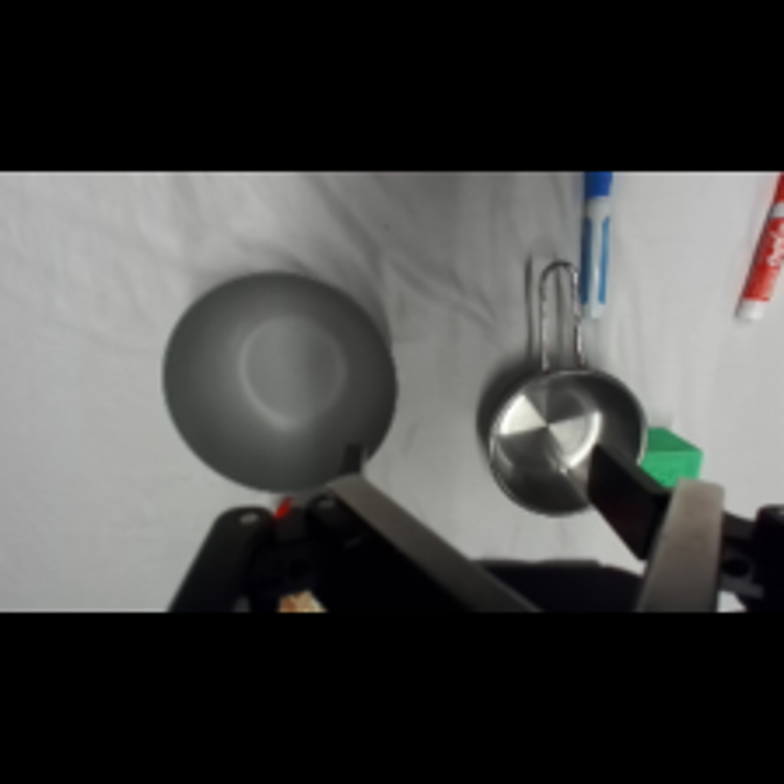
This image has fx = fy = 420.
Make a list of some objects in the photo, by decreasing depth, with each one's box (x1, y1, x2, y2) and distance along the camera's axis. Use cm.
1. small metal pan: [490, 262, 648, 518], 39.8 cm
2. gray bowl: [164, 273, 399, 494], 37.3 cm
3. green block: [644, 427, 704, 490], 37.0 cm
4. blue marker: [581, 172, 612, 318], 34.0 cm

